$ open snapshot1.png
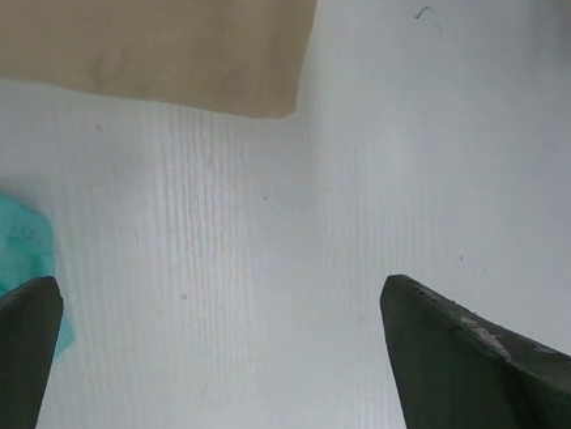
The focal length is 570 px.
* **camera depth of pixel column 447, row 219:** 12.6 inches
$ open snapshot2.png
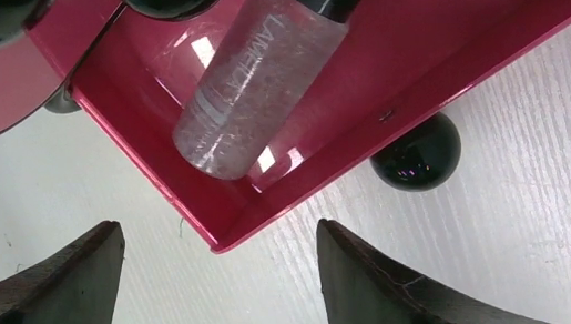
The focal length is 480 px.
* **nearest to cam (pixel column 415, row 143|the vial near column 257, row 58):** the vial near column 257, row 58
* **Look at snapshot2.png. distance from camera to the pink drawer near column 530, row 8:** 6.6 inches
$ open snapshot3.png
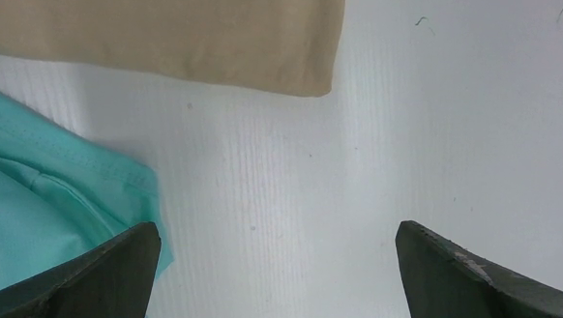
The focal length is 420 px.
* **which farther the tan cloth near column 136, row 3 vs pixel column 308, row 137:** pixel column 308, row 137
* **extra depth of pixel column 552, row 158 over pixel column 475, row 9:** 2.1 inches
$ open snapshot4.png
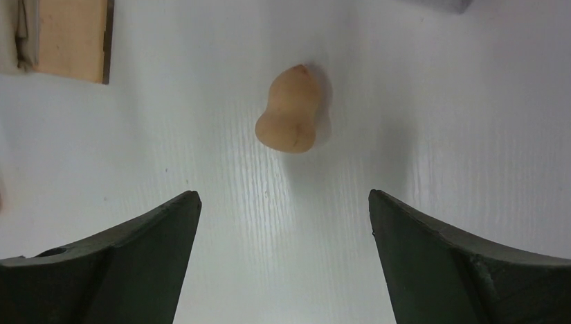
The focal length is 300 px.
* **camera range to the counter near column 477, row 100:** 7.2 inches
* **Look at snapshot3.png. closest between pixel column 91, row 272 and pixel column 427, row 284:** pixel column 91, row 272
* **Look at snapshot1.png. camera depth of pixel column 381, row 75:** 11.1 inches
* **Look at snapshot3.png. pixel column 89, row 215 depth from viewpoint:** 8.8 inches
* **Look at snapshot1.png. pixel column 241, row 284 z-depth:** 10.7 inches
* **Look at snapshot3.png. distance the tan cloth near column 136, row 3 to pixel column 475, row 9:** 9.1 inches
